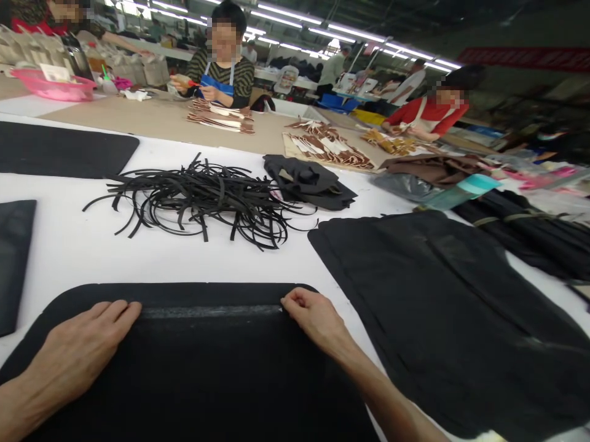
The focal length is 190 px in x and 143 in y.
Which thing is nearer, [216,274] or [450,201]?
[216,274]

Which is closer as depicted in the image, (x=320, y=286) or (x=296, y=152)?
(x=320, y=286)

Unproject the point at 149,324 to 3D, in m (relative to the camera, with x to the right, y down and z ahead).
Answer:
(-0.205, 0.200, 0.239)

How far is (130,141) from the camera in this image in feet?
1.670

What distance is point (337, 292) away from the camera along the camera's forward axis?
0.423m

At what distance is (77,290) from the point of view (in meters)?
0.222

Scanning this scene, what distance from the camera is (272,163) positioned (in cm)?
69.8

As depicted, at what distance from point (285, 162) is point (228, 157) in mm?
220

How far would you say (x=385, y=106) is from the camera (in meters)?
5.856

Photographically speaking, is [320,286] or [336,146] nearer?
[320,286]

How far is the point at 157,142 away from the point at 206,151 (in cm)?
17.4

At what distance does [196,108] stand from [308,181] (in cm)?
92.0

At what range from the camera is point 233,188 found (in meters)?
0.426

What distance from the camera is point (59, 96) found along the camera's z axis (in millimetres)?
514

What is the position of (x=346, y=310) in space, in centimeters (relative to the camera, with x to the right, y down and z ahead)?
(8.7, 21.9, 40.4)

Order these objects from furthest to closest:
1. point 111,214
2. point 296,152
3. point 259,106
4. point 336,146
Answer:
point 259,106
point 336,146
point 296,152
point 111,214

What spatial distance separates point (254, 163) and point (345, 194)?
0.354 meters

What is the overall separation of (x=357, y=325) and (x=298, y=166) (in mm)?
635

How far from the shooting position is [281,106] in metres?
1.849

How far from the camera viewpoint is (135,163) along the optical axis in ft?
1.469

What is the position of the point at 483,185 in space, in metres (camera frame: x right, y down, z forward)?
(0.539, -0.147, 0.734)

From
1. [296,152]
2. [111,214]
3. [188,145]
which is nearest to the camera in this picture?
[111,214]

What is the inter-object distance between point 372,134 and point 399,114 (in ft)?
1.827
